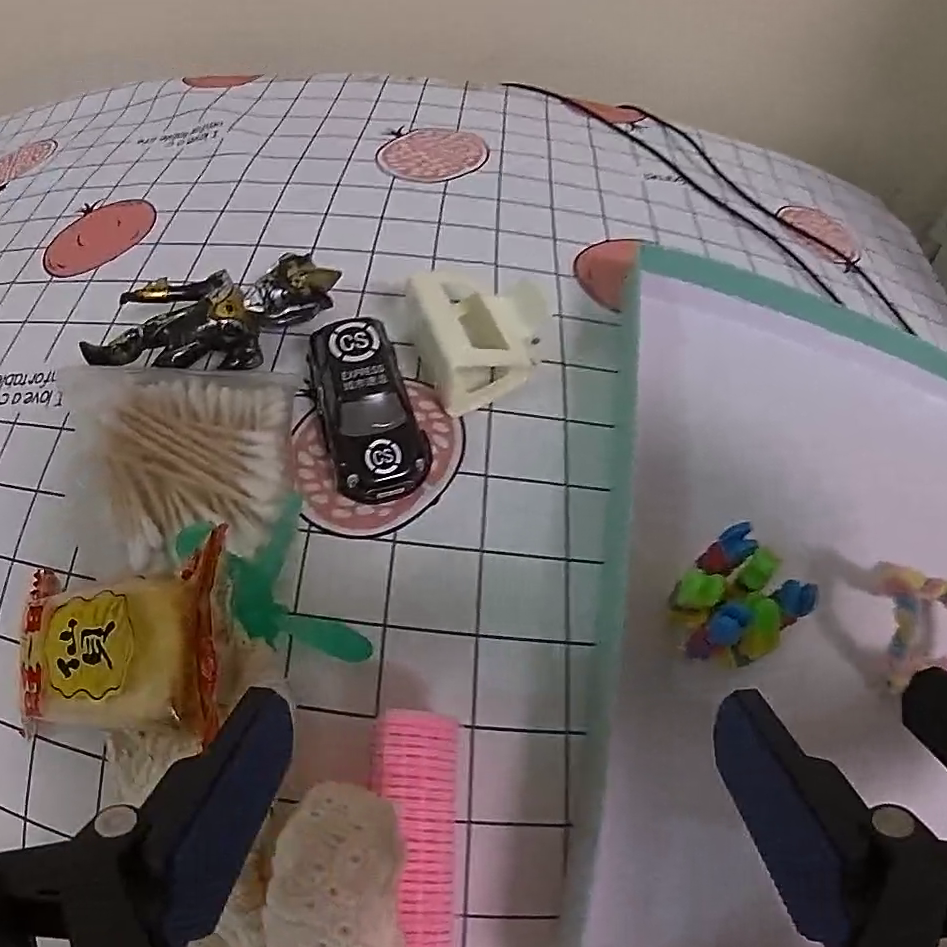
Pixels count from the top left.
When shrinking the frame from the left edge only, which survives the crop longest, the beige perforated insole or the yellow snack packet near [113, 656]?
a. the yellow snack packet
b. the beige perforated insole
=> b. the beige perforated insole
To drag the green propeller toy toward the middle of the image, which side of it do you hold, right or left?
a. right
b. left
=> a. right
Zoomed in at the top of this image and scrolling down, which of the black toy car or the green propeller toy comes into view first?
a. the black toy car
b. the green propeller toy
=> a. the black toy car
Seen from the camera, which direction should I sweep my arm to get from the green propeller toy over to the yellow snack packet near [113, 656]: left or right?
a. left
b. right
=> a. left
